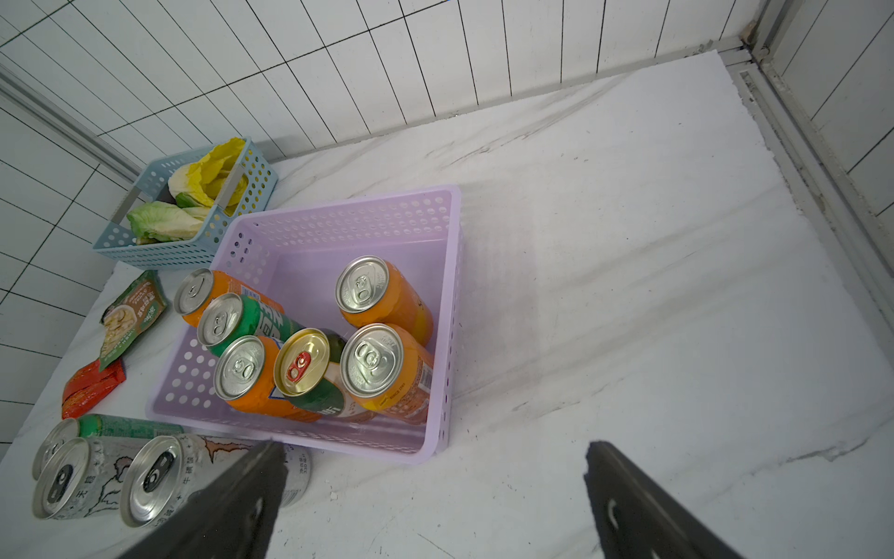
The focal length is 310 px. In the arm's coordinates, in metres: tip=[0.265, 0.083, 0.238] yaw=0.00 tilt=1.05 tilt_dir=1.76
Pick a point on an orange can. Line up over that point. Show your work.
Orange can: pixel (386, 362)
Going straight down, the gripper lands at: (512, 478)
Gap right in the picture ≈ -0.074 m
Gap up in the picture ≈ 0.069 m
Picture right, in the arm's axes = (cos(yaw), sin(yaw)) = (cos(0.00), sin(0.00)) = (1.000, 0.000)
Picture up, in the arm's axes = (-sin(yaw), cos(yaw)) = (0.000, 1.000)
Move = gap right · picture right + gap up · picture up = -0.074 · (1.000, 0.000) + 0.069 · (0.000, 1.000) = (-0.074, 0.069) m
New position = tip + move = (0.265, 0.083) + (-0.074, 0.069) = (0.191, 0.152) m
Distance to move = √((-0.074)² + 0.069²) = 0.101 m
Lined up already (within 0.02 m)? 0.101 ≥ 0.02, so no
